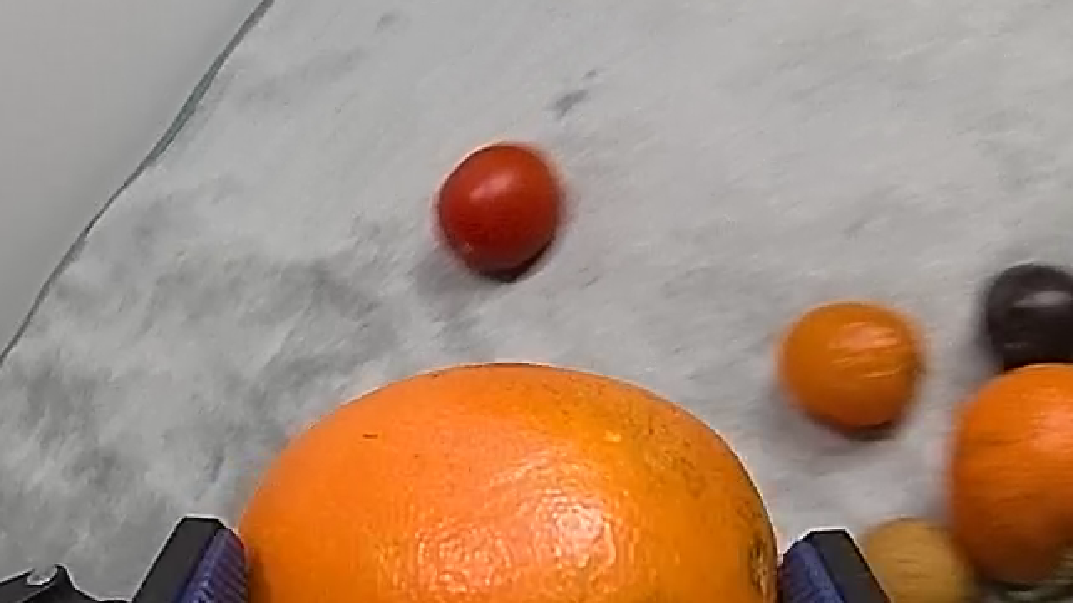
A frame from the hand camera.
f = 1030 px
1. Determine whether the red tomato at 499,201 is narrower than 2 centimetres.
No.
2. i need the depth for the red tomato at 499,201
253 millimetres.
